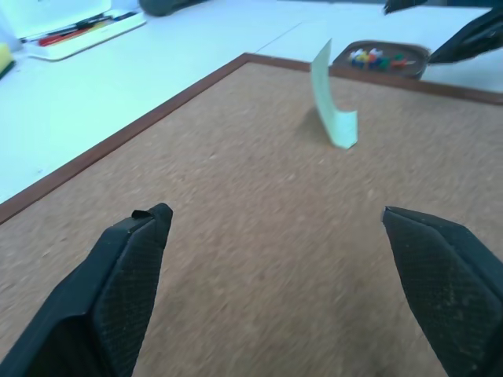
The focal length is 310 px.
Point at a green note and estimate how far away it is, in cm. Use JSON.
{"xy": [341, 123], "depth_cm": 24.1}
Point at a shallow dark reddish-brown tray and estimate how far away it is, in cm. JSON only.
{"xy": [413, 53], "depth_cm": 33.2}
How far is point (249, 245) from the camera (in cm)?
16.6
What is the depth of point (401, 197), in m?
0.180
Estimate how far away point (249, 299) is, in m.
0.143
